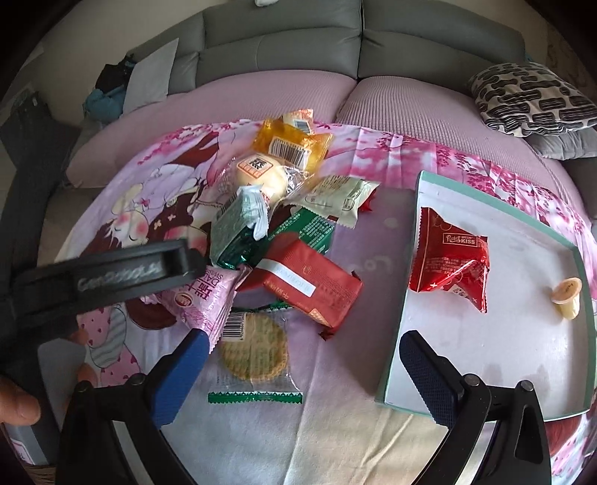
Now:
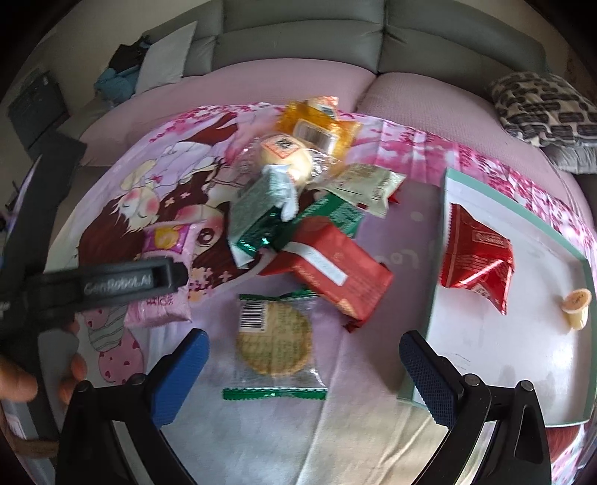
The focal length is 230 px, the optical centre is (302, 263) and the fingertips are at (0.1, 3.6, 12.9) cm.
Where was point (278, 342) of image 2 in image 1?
[256, 350]
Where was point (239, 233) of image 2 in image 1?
[219, 253]
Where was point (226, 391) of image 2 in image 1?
[211, 395]
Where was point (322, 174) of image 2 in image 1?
[295, 189]
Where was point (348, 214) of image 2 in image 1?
[319, 227]
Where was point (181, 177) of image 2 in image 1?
[167, 200]
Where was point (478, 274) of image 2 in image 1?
[451, 276]
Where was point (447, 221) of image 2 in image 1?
[418, 225]
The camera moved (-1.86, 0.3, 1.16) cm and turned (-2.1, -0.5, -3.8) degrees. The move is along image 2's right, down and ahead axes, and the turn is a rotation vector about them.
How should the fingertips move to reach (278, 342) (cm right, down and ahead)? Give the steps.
In image 1: (256, 350)
Lens distortion: too large to triangulate
Depth: about 13.9 cm
Right of the camera: about -1.5 cm
Down from the camera: about 5.0 cm
From the fingertips = (right, down, depth) - fingertips = (-1.5, 5.0, 13.9) - (0.1, 3.6, 12.9) = (-1.6, 1.4, 1.0) cm
Between the fingers? maybe
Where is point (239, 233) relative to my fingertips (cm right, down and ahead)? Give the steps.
In image 1: (219, 253)
Lens distortion: too large to triangulate
Depth: about 16.7 cm
Right of the camera: about -4.7 cm
Down from the camera: about -2.3 cm
From the fingertips = (right, down, depth) - fingertips = (-4.7, -2.3, 16.7) - (0.1, 3.6, 12.9) = (-4.8, -5.9, 3.8) cm
Between the fingers? no
